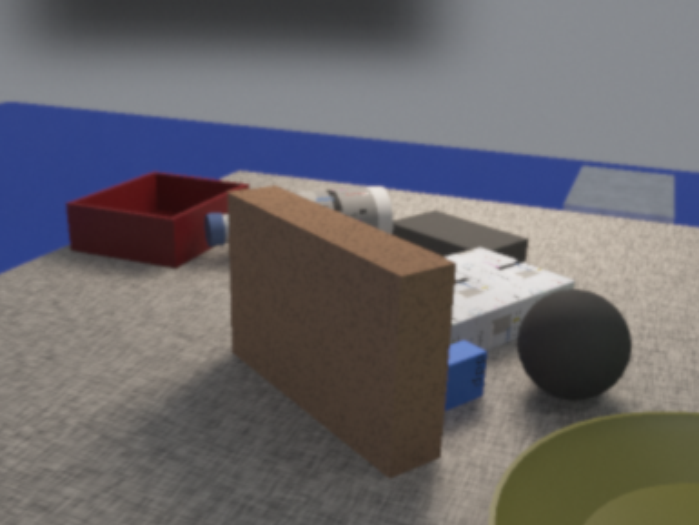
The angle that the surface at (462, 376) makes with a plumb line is 0°.
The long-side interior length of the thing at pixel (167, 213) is 0.131 m.
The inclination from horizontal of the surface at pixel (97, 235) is 90°.
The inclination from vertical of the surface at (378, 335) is 0°.
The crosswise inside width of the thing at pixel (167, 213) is 0.104 m.
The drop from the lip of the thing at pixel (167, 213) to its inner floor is 0.041 m.
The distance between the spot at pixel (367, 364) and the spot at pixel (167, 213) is 0.488 m.
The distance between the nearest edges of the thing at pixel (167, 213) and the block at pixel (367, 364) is 0.173 m.
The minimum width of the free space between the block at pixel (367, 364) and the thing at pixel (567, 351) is 0.083 m.
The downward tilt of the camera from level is 20°.
